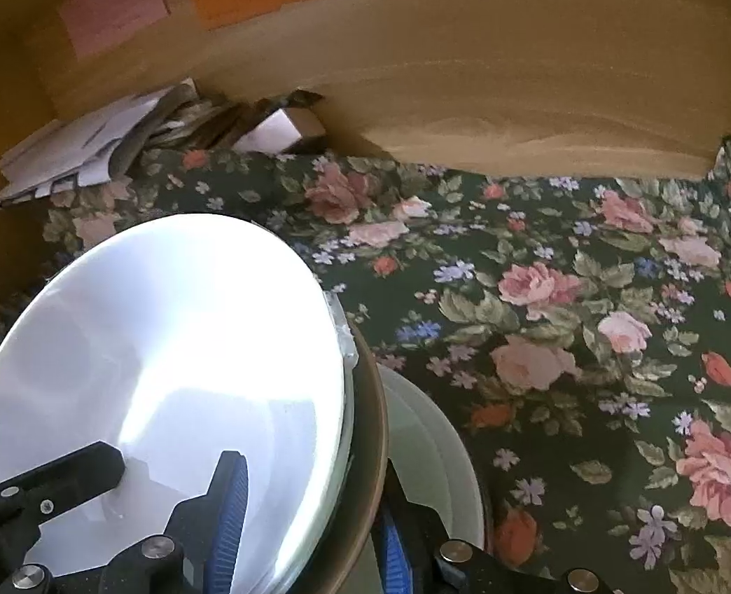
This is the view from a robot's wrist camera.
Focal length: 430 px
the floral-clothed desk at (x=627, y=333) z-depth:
22.7 cm.
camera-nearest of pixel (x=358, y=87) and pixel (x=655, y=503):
Pixel (x=655, y=503).
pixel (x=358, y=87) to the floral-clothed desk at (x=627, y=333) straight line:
30.9 cm.
